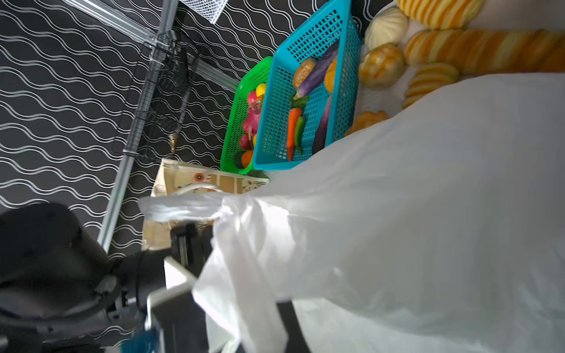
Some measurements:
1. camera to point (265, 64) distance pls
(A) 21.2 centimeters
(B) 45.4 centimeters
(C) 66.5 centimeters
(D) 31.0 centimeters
C
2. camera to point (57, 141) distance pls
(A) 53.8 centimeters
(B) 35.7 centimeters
A
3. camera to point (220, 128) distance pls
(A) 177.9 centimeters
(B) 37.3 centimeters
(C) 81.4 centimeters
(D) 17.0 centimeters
C
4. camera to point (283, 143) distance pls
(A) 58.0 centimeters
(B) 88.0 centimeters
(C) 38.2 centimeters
A
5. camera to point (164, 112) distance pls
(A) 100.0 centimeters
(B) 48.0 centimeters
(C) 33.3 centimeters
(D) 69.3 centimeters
D
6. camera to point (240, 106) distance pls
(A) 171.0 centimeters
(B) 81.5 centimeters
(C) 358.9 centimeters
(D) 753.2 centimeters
B
